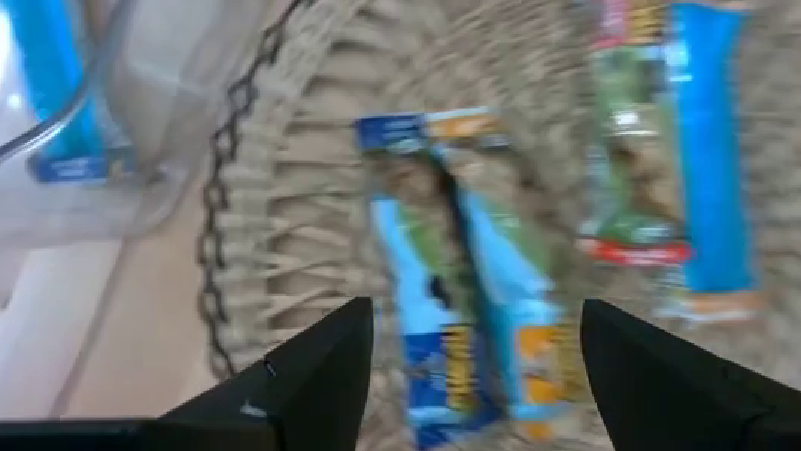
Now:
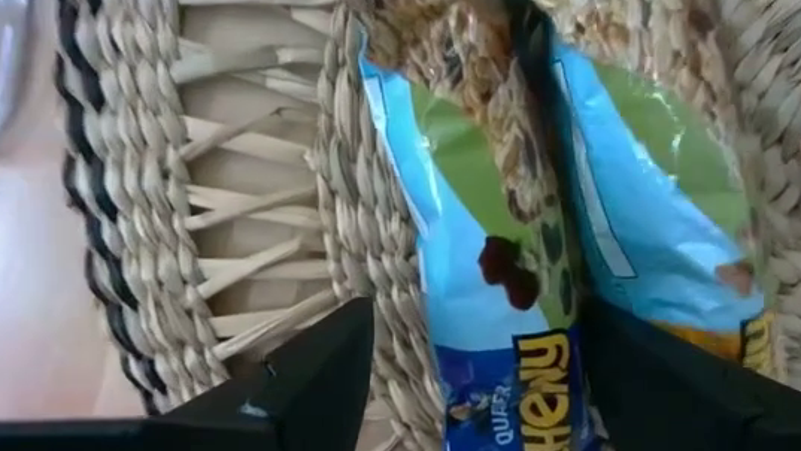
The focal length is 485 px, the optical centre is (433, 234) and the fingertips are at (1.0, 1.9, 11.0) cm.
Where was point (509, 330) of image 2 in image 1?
[437, 321]
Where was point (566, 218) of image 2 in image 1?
[470, 269]
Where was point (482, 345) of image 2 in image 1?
[424, 330]
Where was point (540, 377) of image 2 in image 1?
[455, 348]
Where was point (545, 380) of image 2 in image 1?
[457, 350]
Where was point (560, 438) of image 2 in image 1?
[471, 384]
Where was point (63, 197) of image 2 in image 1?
[194, 257]
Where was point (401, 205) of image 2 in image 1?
[384, 267]
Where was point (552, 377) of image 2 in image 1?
[462, 348]
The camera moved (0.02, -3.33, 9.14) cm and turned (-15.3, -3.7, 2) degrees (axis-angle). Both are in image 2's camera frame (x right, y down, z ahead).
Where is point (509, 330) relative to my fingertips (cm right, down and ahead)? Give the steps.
Match in image 1: (437, 321)
Lens distortion: small
Without the rotation = (437, 321) rotated by (15.3, 3.7, -2) degrees = (469, 190)
Parallax in y = 190 - 330 = -140 px
Pixels from centre = 190 - 234 = -44 px
Depth = (focal length * move down - pixels from centre * move ahead) / parallax = (485 * (-3.33) - (-44) * 9.14) / (-140) = (-1615.05 - (-402.16)) / (-140) = -1212.89 / (-140) = 8.7 cm
Right of the camera = (x - centre x) * depth / focal length = (509 - 433) * 8.7 / 485 = 1.4 cm
Down from the camera = (y - centre y) * depth / focal length = (330 - 234) * 8.7 / 485 = 1.7 cm
Offset = (right, down, depth) - fingertips = (1.4, 1.7, 8.7) - (1.0, 1.9, 11.0) = (0.4, -0.2, -2.3) cm
Would the fingertips close on that exact spot? yes
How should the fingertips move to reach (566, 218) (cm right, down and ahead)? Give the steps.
Match in image 1: (470, 269)
Lens distortion: small
Without the rotation = (470, 269) rotated by (15.3, 3.7, -2) degrees = (502, 136)
Parallax in y = 136 - 218 = -82 px
Pixels from centre = 136 - 234 = -98 px
Depth = (focal length * move down - pixels from centre * move ahead) / parallax = (485 * (-3.33) - (-98) * 9.14) / (-82) = (-1615.05 - (-895.72)) / (-82) = -719.33 / (-82) = 8.8 cm
Right of the camera = (x - centre x) * depth / focal length = (566 - 433) * 8.8 / 485 = 2.4 cm
Down from the camera = (y - centre y) * depth / focal length = (218 - 234) * 8.8 / 485 = -0.3 cm
Offset = (right, down, depth) - fingertips = (2.4, -0.3, 8.8) - (1.0, 1.9, 11.0) = (1.4, -2.2, -2.2) cm
Would the fingertips close on that exact spot? no
